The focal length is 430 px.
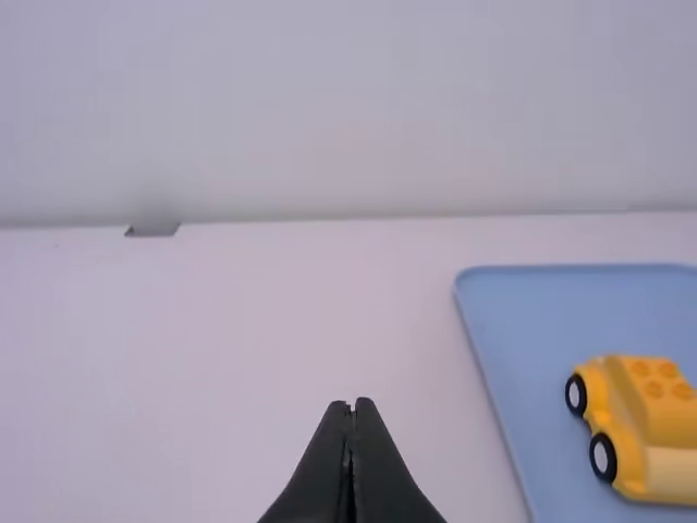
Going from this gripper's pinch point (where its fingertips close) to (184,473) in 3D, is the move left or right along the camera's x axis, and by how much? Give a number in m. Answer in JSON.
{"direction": "left", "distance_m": 0.110}

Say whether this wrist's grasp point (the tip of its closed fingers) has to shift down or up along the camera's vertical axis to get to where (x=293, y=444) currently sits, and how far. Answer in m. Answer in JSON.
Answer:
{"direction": "down", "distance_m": 0.089}

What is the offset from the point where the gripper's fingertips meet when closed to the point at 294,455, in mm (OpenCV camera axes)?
(-38, 94, 195)

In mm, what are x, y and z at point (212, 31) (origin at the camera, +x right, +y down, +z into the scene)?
(-153, -263, 472)

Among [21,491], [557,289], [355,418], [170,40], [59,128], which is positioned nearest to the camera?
[355,418]

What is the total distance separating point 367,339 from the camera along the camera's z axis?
383 mm

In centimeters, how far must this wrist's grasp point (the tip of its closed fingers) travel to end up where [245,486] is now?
21.8

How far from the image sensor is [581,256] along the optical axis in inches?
19.38

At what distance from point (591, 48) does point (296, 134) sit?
1.193ft

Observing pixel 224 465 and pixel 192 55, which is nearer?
pixel 224 465

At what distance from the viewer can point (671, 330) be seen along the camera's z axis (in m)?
0.383

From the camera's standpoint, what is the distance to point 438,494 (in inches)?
10.49

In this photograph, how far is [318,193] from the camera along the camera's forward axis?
0.581m

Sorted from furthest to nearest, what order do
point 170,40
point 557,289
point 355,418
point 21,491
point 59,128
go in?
point 59,128, point 170,40, point 557,289, point 21,491, point 355,418

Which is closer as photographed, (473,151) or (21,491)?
(21,491)

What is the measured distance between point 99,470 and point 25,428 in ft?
0.253

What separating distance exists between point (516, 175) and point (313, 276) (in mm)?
317

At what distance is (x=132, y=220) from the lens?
592 millimetres

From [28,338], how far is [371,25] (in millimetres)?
470

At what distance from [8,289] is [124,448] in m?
0.276

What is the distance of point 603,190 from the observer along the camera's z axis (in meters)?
0.591

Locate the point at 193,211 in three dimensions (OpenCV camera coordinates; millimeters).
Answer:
(-216, -75, 588)

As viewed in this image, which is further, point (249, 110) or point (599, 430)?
point (249, 110)

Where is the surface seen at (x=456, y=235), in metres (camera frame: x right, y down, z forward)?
(0.134, -0.038, 0.535)

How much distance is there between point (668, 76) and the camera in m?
0.514

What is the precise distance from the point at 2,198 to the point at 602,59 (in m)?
0.784

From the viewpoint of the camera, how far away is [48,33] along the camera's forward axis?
0.468m
